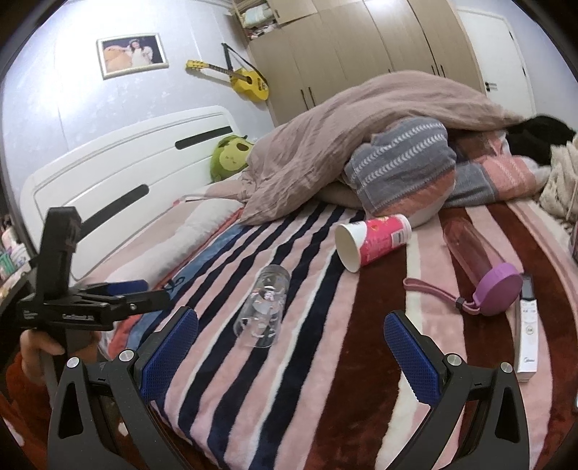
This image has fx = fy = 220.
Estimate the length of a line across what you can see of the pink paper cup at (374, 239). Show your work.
Real size: about 6.5 cm
Opposite edges: (363, 220), (383, 255)
Size in the image = sqrt((383 - 363)^2 + (255 - 220)^2) = 40 px
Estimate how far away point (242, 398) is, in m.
0.230
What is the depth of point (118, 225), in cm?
75.7
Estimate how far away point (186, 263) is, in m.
0.598
